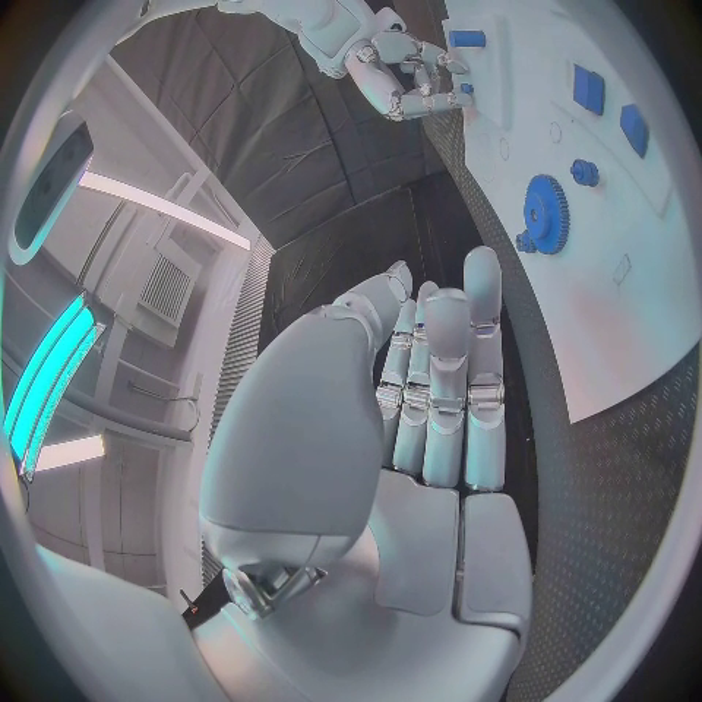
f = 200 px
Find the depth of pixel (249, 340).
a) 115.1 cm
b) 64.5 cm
a)
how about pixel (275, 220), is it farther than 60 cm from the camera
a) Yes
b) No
a)
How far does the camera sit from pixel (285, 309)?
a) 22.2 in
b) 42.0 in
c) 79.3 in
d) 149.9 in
b)
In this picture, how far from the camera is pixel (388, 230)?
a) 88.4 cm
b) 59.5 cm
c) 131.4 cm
a)
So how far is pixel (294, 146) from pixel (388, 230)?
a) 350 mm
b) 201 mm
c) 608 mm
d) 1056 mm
c)
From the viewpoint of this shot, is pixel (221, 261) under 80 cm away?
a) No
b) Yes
a)
